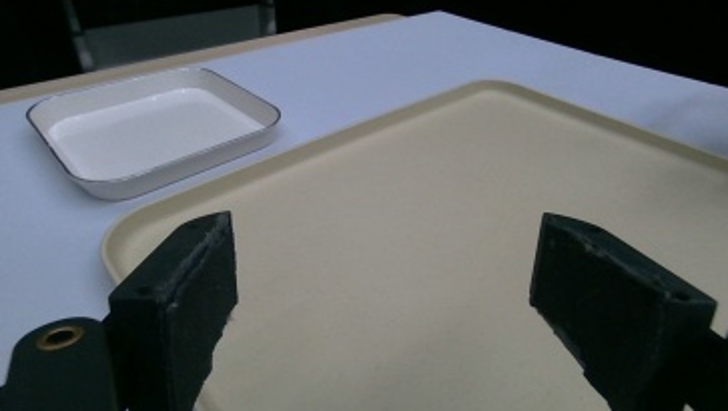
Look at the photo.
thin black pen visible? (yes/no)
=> no
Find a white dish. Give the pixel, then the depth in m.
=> (151, 125), 0.340 meters
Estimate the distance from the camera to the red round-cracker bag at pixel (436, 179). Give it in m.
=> not visible
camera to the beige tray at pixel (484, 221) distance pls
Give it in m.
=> 0.269
